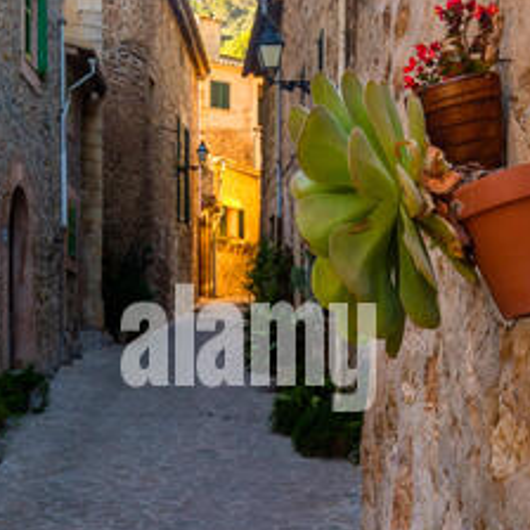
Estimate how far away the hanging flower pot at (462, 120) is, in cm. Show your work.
Endpoints: (488, 71), (488, 170)
Actual span ≈ 18.6 cm
Apparent span = 170 − 71 = 99 px
Focal length ≈ 980 px
Depth = focal length × actual span ÷ apparent span = 980 × 18.6 ÷ 99 = 184.1 cm
